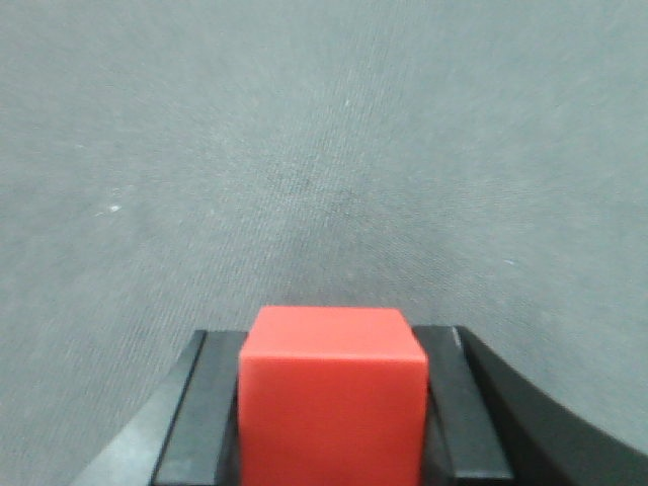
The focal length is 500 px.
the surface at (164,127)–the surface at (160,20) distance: 80 millimeters
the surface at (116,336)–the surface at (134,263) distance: 37 millimeters
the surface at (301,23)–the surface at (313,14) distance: 11 millimeters
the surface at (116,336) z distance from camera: 242 millimeters
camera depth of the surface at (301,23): 325 millimeters
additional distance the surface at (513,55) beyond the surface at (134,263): 64 millimeters
